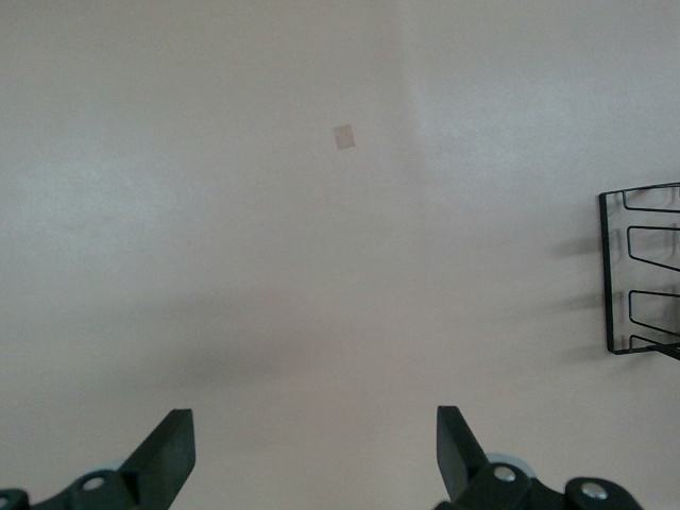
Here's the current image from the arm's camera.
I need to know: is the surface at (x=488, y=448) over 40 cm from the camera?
yes
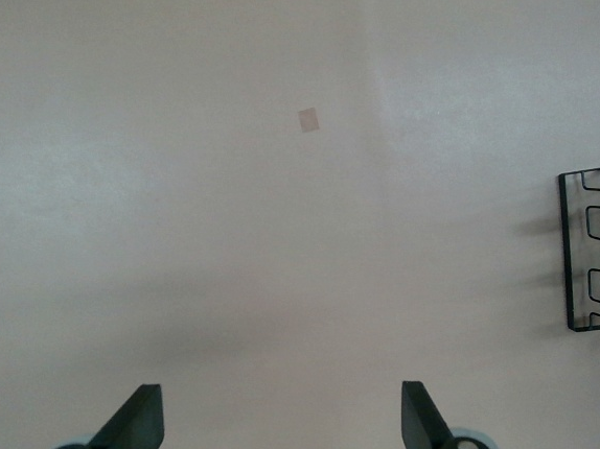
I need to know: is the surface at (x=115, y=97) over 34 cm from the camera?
yes
